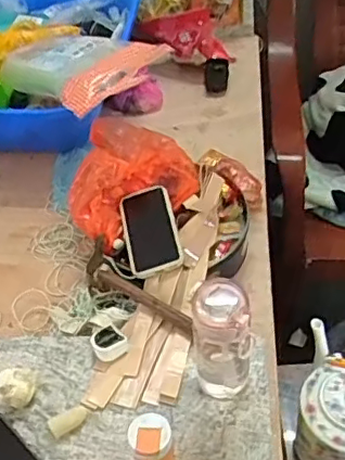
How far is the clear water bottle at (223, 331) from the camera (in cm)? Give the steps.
Edges: (220, 277), (225, 399)
Actual size ≈ 15.2 cm
Size in pixels = √((225 − 220)² + (399 − 277)²) = 122 px
Focal length ≈ 610 px
Depth = focal length × actual size / size in pixels = 610 × 15.2 / 122 = 76.0 cm
